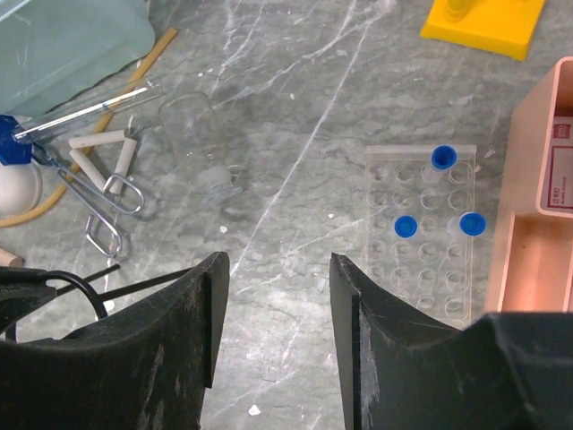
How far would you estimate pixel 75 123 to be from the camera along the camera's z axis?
0.392m

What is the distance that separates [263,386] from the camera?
0.336 meters

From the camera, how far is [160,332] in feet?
0.248

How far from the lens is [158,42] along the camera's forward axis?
0.370 metres

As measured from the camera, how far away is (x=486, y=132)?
290 millimetres

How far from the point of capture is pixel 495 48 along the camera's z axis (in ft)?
0.934

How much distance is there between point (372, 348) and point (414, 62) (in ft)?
0.960

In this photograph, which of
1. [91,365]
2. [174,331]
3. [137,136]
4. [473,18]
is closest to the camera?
[91,365]

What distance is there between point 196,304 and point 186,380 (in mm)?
18

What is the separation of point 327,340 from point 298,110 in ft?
0.641

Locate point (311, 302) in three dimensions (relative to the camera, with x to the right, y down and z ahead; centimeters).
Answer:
(2.1, 7.3, 32.5)

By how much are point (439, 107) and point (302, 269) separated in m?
0.170

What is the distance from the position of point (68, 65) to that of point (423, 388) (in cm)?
38.9

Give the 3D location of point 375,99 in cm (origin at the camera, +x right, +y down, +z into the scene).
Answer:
(7.3, -9.4, 31.4)

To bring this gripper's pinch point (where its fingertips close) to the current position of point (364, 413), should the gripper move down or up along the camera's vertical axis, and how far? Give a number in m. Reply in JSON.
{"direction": "down", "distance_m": 0.021}

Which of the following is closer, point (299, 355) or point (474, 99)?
point (474, 99)

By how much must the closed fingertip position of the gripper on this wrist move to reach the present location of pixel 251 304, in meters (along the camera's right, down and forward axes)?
(-0.028, 0.060, 0.192)

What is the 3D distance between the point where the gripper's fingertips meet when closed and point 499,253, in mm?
191

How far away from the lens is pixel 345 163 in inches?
12.61

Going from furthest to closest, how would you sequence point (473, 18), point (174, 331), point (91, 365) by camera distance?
point (473, 18), point (174, 331), point (91, 365)

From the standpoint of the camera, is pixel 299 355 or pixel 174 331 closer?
pixel 174 331

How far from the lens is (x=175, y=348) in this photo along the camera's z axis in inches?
3.27

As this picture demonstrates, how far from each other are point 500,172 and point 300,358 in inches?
8.54

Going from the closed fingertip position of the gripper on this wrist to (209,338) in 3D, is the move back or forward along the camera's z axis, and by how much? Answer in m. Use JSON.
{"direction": "back", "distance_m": 0.036}

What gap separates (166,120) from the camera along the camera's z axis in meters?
0.366

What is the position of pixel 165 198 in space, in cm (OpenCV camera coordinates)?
(-11.4, -1.6, 36.9)

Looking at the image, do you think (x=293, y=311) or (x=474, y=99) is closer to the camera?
(x=474, y=99)
